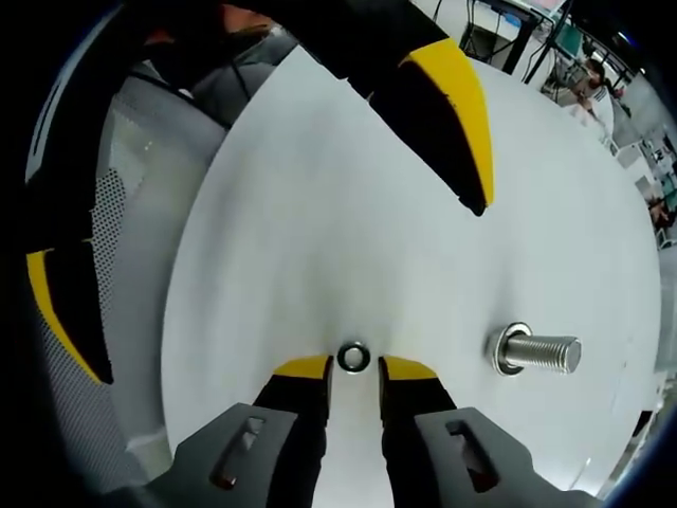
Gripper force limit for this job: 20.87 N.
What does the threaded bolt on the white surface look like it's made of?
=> It looks like it's made of shiny, silvery metal.
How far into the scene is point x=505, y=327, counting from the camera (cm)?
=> about 11.1 cm
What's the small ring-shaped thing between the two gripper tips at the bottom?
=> Washer
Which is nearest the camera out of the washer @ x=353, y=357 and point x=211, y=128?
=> the washer @ x=353, y=357
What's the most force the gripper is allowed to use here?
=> The gripper's force limit for this job is 20.87 N.
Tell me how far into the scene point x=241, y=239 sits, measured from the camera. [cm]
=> about 14.1 cm
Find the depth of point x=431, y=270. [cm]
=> about 13.3 cm
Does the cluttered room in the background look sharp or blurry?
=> Blurry
